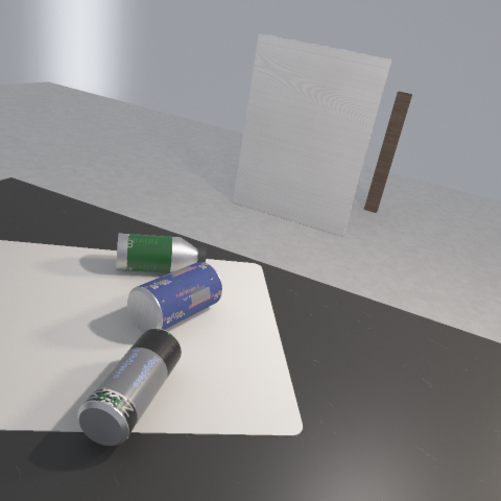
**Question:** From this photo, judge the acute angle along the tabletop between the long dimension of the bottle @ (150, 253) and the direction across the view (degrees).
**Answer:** 11

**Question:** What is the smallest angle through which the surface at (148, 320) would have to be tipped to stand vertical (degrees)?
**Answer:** 0

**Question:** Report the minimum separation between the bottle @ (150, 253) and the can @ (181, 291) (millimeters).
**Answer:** 39

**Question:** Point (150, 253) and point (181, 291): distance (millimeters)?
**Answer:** 136

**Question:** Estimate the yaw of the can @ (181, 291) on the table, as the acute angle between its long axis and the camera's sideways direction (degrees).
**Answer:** 52

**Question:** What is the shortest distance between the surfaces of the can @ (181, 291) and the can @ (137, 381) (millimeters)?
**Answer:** 30

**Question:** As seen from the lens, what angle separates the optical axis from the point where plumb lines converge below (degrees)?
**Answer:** 64

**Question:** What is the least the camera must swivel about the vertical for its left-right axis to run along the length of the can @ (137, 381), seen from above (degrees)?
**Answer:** 75

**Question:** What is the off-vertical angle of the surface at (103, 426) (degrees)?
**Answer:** 0

